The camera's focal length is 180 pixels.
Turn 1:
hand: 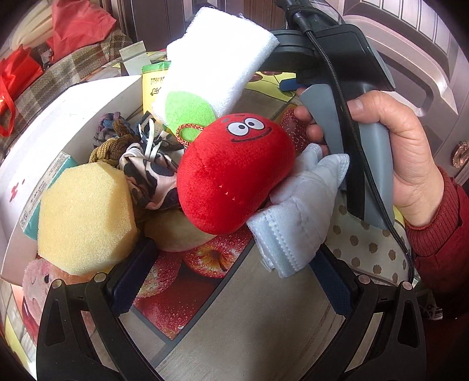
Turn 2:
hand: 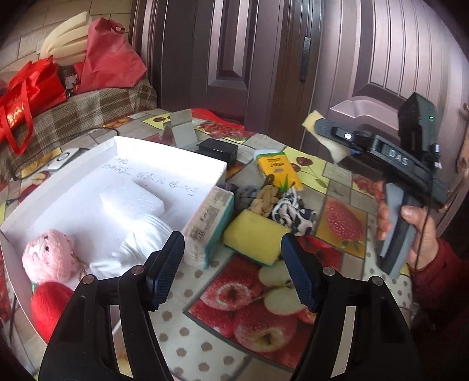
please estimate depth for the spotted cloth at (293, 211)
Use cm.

Approximately 19.6 centimeters.

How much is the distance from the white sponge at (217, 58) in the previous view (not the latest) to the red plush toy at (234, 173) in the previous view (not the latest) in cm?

Approximately 7.2 centimeters.

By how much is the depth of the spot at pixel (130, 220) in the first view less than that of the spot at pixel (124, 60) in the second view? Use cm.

35.8 centimeters.

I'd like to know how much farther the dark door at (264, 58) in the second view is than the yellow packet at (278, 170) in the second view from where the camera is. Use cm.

Approximately 26.0 centimeters.

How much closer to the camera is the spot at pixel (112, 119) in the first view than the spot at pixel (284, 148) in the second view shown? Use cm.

25.5 centimeters.

